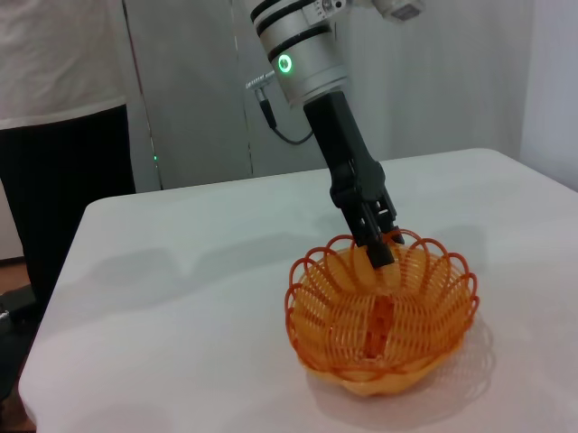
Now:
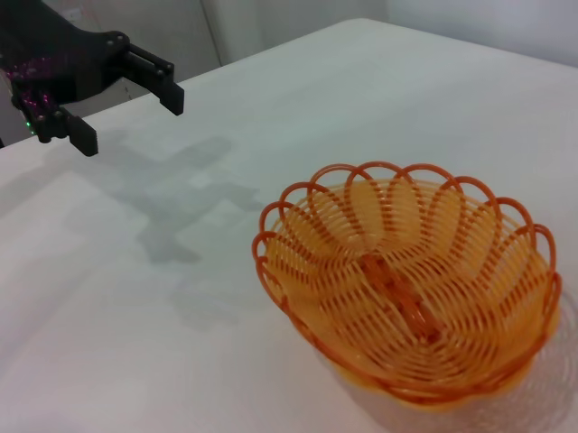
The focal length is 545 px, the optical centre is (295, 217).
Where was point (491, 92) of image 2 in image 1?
out of view
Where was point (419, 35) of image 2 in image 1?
[548, 182]
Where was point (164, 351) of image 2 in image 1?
out of view
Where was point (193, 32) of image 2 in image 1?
hidden
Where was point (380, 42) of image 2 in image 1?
[506, 179]
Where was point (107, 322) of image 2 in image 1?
[186, 399]
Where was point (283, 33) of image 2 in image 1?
[406, 136]
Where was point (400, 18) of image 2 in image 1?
[531, 159]
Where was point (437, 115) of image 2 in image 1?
[553, 275]
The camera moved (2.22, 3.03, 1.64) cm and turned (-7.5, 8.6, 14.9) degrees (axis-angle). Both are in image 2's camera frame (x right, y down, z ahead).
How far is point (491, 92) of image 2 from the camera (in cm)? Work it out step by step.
Same point in image 1: out of view, so can't triangulate
Estimated depth ≈ 55.5 cm
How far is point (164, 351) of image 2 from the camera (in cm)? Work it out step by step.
Same point in image 1: out of view, so can't triangulate
Estimated depth ≈ 34.4 cm
